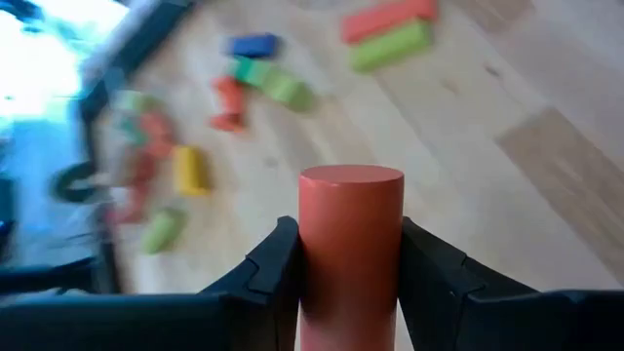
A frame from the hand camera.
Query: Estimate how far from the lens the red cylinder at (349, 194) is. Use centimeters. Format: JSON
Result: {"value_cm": 8}
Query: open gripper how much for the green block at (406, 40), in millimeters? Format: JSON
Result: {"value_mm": 25}
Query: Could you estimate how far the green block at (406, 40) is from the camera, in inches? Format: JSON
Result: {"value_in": 11}
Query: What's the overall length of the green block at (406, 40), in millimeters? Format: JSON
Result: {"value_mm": 76}
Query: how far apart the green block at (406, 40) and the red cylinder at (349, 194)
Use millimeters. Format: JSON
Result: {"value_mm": 261}
